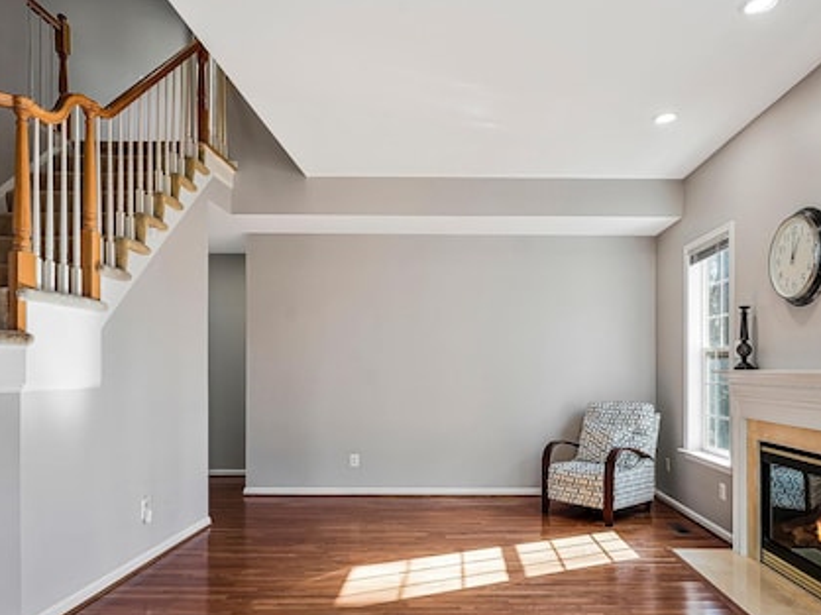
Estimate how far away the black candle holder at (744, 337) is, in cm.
397.5
